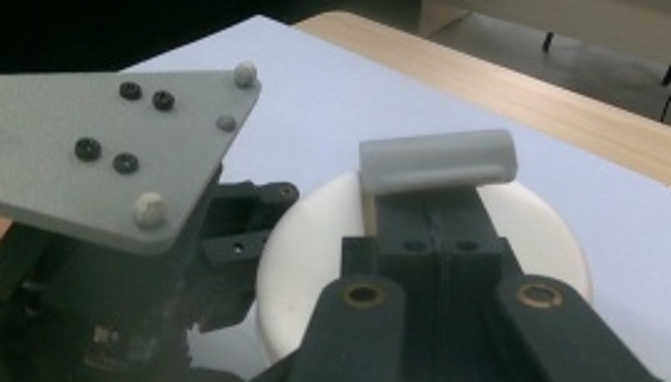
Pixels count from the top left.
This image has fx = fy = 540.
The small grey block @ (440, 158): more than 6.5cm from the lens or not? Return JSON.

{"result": true}

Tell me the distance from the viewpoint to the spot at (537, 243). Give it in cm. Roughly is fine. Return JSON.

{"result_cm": 12}

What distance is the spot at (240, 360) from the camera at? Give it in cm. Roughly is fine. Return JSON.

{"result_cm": 24}

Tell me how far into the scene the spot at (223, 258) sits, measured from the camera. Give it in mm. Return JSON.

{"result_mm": 168}

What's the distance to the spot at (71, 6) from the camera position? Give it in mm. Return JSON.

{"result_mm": 711}

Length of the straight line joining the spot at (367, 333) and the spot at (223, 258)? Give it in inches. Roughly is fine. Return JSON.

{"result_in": 4}

